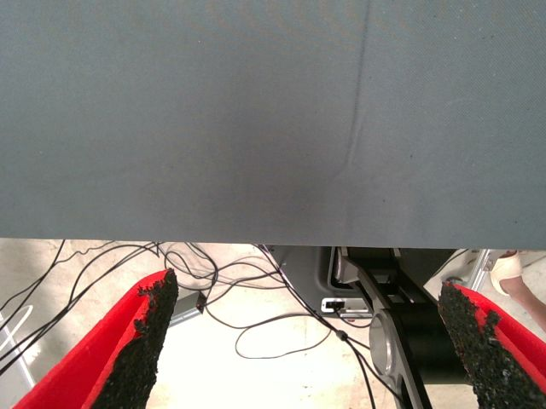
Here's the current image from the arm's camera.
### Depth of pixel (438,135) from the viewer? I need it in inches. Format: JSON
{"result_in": 9.1}

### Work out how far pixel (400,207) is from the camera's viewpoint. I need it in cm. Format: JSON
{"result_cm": 25.5}

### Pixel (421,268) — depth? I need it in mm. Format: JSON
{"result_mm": 957}

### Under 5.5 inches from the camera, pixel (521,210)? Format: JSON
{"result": false}

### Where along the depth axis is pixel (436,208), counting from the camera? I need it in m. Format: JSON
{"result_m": 0.257}

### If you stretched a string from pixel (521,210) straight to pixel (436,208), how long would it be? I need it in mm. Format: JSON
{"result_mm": 70}

